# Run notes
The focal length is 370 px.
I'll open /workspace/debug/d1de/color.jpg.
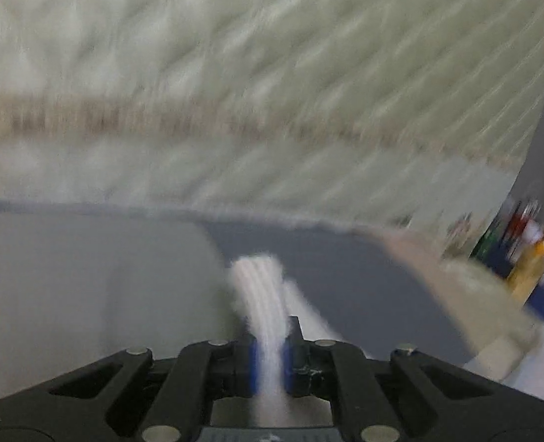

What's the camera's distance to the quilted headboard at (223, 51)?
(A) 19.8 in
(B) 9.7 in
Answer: B
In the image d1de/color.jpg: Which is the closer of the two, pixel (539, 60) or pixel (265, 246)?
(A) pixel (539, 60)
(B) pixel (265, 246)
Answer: B
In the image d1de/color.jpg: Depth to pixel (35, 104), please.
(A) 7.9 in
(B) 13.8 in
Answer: A
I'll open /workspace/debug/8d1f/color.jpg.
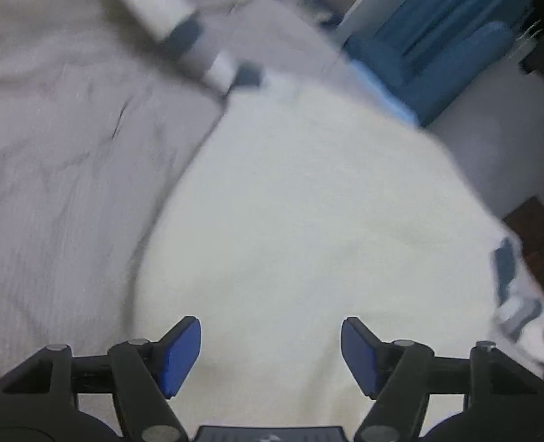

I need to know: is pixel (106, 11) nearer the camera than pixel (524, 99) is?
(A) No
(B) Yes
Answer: B
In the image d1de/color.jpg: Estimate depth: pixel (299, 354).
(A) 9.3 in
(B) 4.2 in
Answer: B
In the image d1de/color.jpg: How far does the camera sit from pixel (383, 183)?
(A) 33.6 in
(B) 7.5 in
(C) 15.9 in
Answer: C
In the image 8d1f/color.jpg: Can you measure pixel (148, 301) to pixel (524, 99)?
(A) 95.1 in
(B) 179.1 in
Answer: A
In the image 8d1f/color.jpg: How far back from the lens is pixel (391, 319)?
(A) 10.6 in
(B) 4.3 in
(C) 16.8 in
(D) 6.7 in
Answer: C
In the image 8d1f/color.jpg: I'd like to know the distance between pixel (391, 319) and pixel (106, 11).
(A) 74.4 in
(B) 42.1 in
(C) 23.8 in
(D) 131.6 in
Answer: C
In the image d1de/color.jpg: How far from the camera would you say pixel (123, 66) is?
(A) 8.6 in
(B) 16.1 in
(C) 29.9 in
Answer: A
